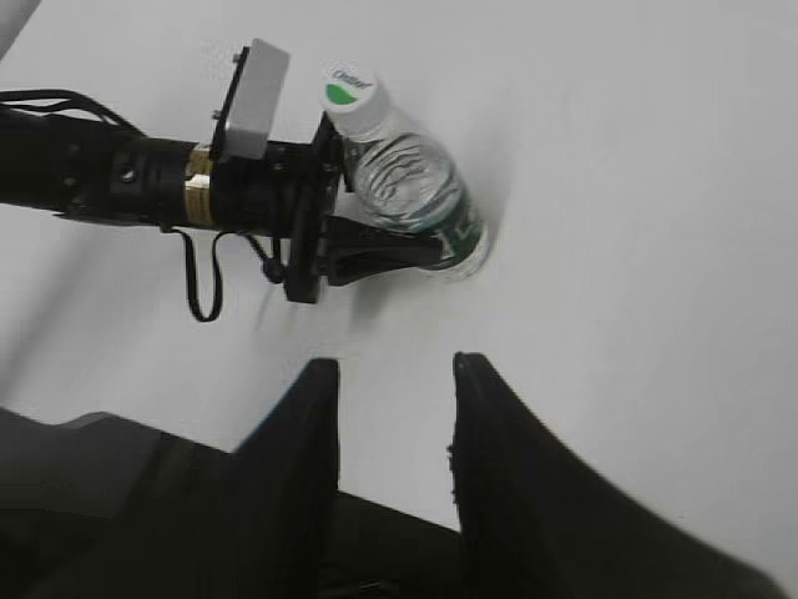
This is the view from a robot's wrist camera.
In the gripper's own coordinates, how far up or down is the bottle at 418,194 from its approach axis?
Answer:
26 mm down
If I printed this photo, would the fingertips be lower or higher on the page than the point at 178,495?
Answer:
higher
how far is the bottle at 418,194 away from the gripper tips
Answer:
approx. 230 mm
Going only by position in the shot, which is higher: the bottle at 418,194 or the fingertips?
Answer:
the bottle at 418,194
